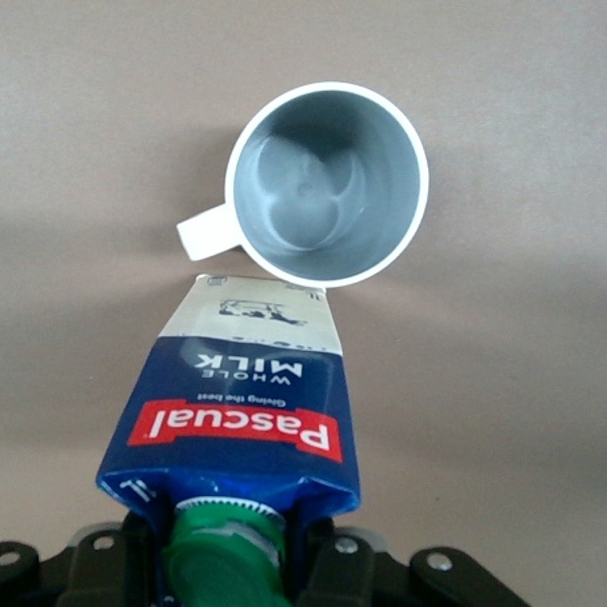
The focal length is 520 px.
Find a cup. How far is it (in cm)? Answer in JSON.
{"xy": [327, 183], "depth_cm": 30.1}
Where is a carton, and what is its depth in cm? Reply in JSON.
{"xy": [236, 414], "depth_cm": 13.8}
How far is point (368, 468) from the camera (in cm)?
34.8
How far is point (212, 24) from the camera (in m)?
0.278
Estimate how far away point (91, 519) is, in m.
0.355
